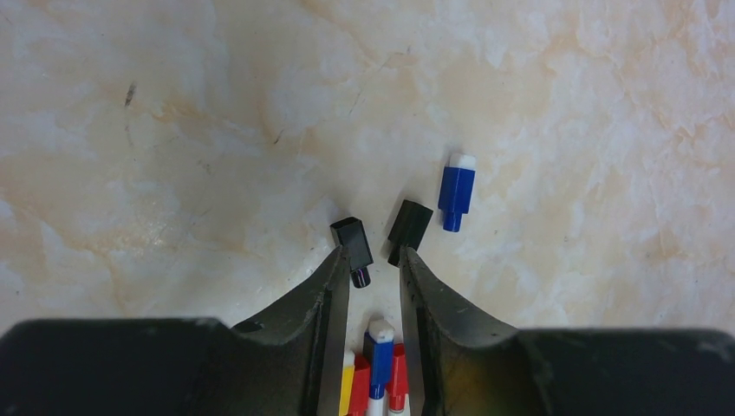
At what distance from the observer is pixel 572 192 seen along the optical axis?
0.247 meters

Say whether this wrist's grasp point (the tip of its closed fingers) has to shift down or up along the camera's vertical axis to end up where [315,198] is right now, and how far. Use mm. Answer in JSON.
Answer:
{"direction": "up", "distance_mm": 24}

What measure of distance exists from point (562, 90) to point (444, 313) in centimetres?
20.3

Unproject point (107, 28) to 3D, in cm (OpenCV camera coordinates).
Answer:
(-9.5, -6.4, 13.2)

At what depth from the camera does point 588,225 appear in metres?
0.259

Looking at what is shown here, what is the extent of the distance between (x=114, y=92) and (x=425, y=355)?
0.141m

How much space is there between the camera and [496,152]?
21.5 centimetres

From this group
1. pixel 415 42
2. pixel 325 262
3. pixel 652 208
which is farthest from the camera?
pixel 652 208

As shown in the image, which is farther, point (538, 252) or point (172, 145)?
point (538, 252)

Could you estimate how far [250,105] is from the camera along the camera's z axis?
0.156 meters

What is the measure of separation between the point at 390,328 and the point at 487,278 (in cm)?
7.3

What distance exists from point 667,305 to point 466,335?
1.154ft

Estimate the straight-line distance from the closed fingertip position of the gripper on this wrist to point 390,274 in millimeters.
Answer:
51

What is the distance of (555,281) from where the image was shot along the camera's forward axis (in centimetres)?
25.3

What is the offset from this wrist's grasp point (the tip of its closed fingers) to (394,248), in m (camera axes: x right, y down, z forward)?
(0.011, 0.001, 0.041)

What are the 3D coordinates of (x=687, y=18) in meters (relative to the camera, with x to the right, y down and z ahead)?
(0.230, -0.139, 0.271)

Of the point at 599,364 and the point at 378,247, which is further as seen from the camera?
the point at 378,247

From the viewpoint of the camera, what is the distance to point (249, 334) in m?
0.067

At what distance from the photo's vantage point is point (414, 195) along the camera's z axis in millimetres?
196

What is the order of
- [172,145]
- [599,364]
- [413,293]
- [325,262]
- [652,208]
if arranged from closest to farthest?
[599,364]
[413,293]
[325,262]
[172,145]
[652,208]

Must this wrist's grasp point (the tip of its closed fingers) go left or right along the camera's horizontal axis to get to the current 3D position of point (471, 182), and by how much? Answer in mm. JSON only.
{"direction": "right", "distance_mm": 51}

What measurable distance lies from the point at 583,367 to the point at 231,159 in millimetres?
151

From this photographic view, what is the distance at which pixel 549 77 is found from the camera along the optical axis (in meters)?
0.223

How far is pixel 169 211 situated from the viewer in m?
0.149

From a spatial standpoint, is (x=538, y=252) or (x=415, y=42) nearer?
(x=415, y=42)

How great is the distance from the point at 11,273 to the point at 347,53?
0.506ft

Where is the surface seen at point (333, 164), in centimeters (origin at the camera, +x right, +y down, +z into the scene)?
(-1.9, -2.0, 17.5)
